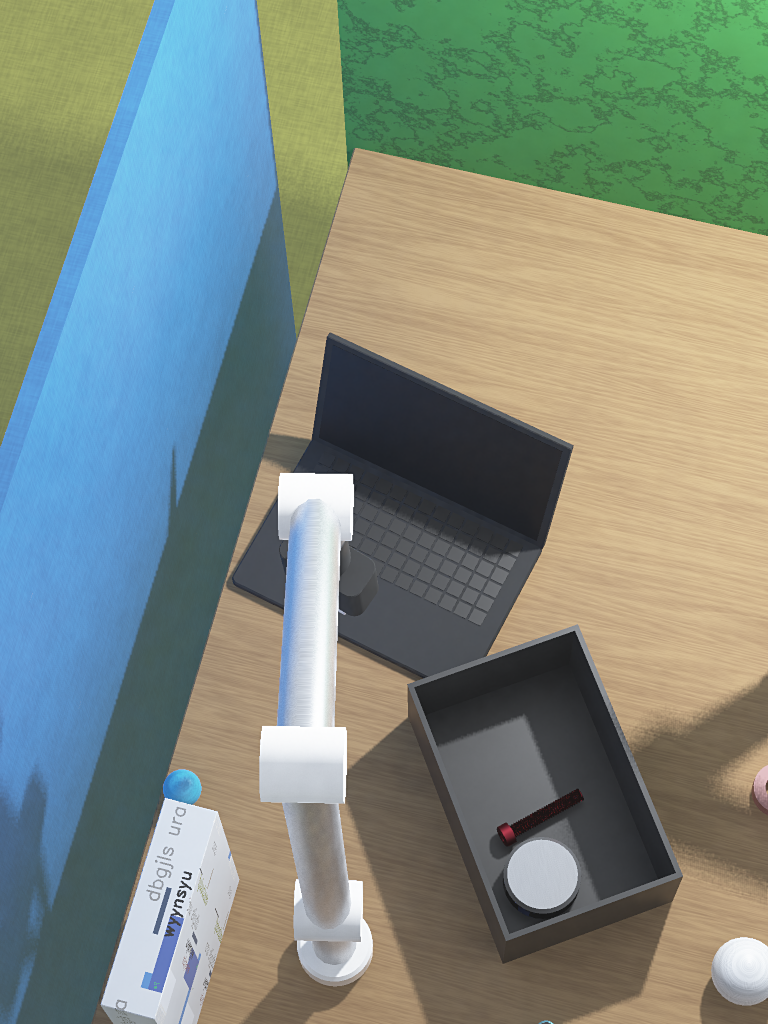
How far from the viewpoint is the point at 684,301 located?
2.893m

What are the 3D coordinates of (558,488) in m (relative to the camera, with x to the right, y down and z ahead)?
(0.196, -0.026, 2.672)

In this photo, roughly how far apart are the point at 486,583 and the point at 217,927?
50.8 centimetres

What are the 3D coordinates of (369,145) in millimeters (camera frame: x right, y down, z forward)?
(-18, -458, 2969)

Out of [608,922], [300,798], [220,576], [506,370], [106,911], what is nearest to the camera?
[300,798]

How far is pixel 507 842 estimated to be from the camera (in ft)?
8.600

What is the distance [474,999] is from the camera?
2.580m

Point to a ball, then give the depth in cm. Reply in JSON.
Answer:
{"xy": [182, 787], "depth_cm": 263.2}

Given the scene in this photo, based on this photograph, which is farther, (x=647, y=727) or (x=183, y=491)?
(x=183, y=491)

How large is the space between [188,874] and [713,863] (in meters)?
0.630

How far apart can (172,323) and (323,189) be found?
1.082m

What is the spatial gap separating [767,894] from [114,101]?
5.997 feet

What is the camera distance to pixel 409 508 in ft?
9.133

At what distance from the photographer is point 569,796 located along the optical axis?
8.671 feet

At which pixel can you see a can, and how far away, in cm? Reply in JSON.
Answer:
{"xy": [541, 877], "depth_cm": 259.1}

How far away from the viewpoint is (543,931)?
2508 millimetres

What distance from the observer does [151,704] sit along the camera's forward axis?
122.81 inches

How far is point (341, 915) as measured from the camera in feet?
7.746

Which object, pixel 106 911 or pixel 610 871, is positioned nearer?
pixel 610 871
